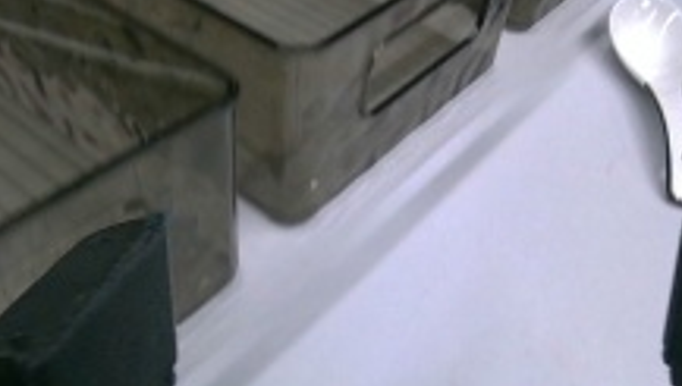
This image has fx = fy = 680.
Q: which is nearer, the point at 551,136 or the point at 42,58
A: point at 42,58
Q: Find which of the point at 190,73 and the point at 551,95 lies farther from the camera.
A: point at 551,95
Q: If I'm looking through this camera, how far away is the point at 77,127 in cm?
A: 26.0
